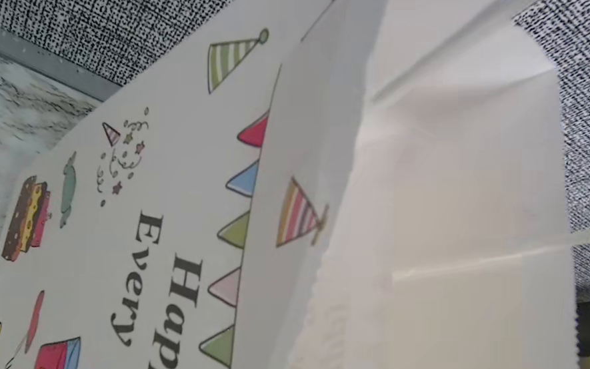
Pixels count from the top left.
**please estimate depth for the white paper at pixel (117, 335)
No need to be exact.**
12 centimeters.

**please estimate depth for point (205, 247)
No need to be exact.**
11 centimeters.

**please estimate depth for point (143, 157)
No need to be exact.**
15 centimeters.

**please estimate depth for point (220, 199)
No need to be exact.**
11 centimeters.

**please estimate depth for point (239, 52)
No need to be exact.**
14 centimeters.

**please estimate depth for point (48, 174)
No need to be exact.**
23 centimeters.

